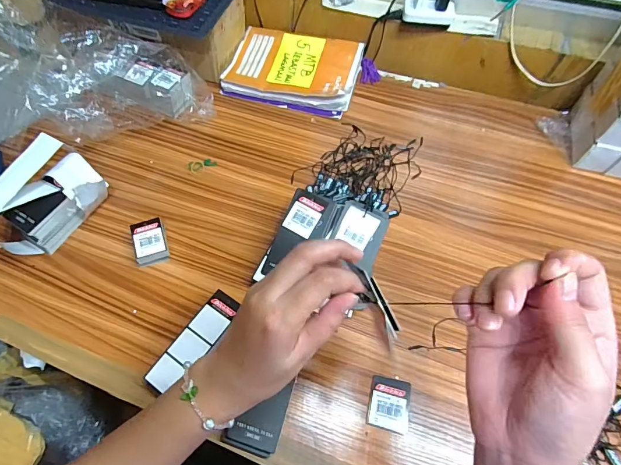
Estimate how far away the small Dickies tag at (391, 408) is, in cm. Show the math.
Opposite edges: (393, 379), (386, 430)
Real span ≈ 5.4 cm
Span in pixels = sqrt((393 - 386)^2 + (430 - 379)^2) = 51 px
Focal length ≈ 380 px
Depth = focal length * real span / span in pixels = 380 * 5.4 / 51 = 40.2 cm
